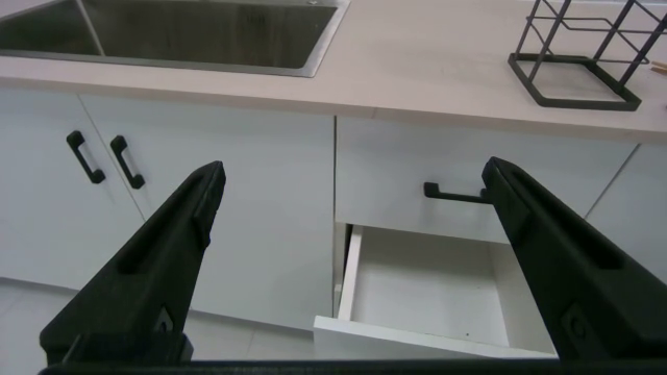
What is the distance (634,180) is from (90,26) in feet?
3.805

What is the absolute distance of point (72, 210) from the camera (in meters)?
0.690

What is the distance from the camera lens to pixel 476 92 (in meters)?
0.445

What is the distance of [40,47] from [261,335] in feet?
2.809

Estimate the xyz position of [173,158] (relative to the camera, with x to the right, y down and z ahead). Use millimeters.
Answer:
(-252, -53, 543)

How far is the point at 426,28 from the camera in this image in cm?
66.8

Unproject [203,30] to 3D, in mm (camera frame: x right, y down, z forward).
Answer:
(-312, -394, 829)

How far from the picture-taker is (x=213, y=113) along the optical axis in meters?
0.470

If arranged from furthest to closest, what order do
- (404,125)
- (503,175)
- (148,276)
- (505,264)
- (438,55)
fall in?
(505,264), (438,55), (404,125), (503,175), (148,276)

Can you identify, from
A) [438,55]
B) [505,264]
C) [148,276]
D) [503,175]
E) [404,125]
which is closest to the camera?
[148,276]

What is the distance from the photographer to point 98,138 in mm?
544

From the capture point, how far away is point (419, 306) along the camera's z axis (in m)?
0.654

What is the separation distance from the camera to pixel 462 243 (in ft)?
2.482

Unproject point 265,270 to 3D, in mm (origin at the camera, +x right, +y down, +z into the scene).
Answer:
(-137, 163, 708)

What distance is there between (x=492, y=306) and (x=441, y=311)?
10.3 cm

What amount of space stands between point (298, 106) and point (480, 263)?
529mm

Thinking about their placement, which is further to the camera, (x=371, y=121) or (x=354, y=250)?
(x=354, y=250)

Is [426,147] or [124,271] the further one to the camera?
[426,147]

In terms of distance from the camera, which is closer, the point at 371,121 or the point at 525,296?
the point at 371,121

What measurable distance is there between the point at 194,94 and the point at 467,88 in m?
0.359

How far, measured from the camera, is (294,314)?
31.94 inches

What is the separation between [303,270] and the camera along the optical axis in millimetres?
686

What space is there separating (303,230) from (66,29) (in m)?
0.753
